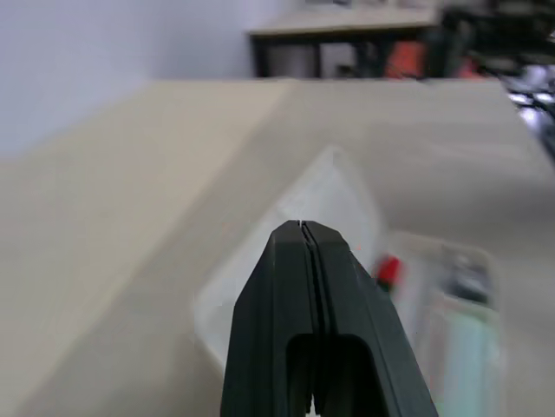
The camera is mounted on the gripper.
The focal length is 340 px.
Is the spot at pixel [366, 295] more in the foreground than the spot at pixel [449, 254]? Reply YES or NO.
YES
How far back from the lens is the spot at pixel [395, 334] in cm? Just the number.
6.2
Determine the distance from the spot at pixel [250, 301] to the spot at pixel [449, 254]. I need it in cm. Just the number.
25.0
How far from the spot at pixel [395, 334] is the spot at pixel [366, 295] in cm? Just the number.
0.8
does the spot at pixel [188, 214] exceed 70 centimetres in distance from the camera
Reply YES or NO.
NO
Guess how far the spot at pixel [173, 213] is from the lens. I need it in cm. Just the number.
36.1
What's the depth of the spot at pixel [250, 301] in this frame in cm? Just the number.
6.7
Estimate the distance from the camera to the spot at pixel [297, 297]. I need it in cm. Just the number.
6.4
